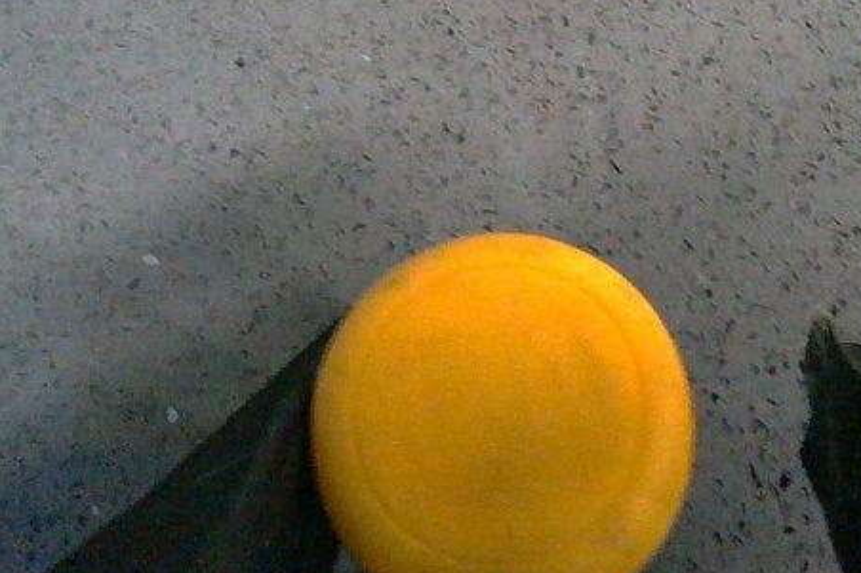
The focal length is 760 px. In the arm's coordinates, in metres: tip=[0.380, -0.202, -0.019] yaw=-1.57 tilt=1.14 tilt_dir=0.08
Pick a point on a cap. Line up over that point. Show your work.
Cap: pixel (501, 421)
Spot straight below the gripper: (580, 336)
Error right in the image ≈ -0.006 m
Error up in the image ≈ -0.018 m
Image right, in the arm's axes = (cos(yaw), sin(yaw)) = (cos(-1.57), sin(-1.57)) = (0.001, -1.000)
Image up, in the arm's axes = (-sin(yaw), cos(yaw)) = (1.000, 0.001)
Move = error right * image right + error up * image up = -0.006 * (0.001, -1.000) + (-0.018) * (1.000, 0.001) = (-0.018, 0.006) m
Goal = tip + move = (0.380, -0.202) + (-0.018, 0.006) = (0.362, -0.196) m
Distance to move = sqrt((-0.018)^2 + 0.006^2) = 0.019 m
Already lined up (within 0.02 m)? 0.019 < 0.02, so yes
